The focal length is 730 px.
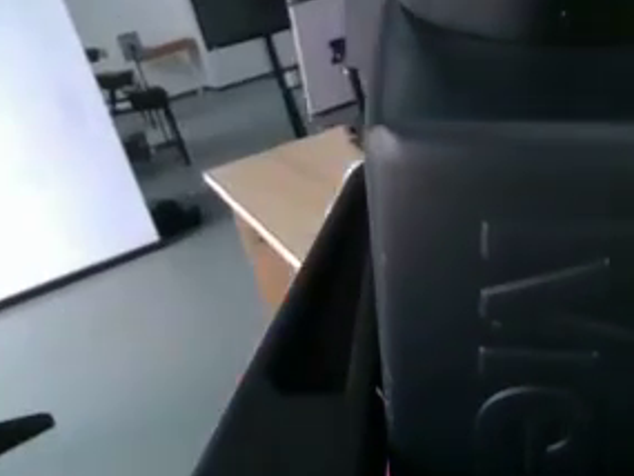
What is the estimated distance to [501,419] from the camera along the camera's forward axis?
0.239 feet

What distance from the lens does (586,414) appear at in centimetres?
7.1

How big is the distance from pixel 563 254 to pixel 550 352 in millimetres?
11

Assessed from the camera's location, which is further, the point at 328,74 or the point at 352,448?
the point at 328,74

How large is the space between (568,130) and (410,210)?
0.015 meters

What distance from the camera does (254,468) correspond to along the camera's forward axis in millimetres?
74

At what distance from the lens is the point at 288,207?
95.1 cm

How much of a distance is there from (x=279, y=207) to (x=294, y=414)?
34.94 inches

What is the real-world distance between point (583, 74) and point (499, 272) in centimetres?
1.9

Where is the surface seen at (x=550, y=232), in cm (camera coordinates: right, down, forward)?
(2.0, 0.0, 6.0)

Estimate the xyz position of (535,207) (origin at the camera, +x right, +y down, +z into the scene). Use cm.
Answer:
(1.8, -0.2, 5.9)

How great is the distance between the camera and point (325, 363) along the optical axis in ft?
0.283

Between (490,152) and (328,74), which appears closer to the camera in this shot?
(490,152)

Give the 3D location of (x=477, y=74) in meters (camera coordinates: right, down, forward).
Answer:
(0.014, -0.014, 0.062)

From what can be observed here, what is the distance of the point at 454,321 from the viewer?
0.067 m

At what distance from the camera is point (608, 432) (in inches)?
2.81

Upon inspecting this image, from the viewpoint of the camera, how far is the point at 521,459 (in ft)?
0.248

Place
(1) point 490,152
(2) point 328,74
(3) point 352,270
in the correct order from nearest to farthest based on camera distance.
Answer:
(1) point 490,152 < (3) point 352,270 < (2) point 328,74

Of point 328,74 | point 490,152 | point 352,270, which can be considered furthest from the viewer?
point 328,74

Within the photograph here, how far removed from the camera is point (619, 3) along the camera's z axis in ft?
0.201

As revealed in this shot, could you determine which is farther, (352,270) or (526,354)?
(352,270)
